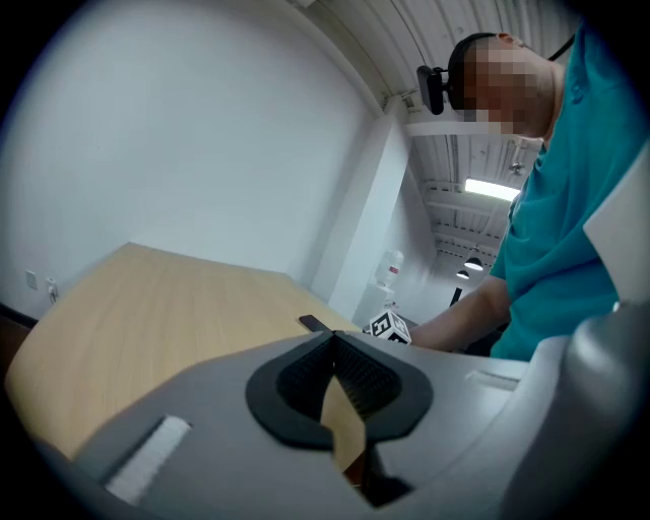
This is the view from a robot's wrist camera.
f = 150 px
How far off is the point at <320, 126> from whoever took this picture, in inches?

36.5 inches

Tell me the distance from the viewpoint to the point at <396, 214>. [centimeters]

221.6 centimeters

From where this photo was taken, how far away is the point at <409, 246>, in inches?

119.4 inches

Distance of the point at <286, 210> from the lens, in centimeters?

99.8 centimeters

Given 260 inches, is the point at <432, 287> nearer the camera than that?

yep

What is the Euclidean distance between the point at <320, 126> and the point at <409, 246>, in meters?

2.871 meters

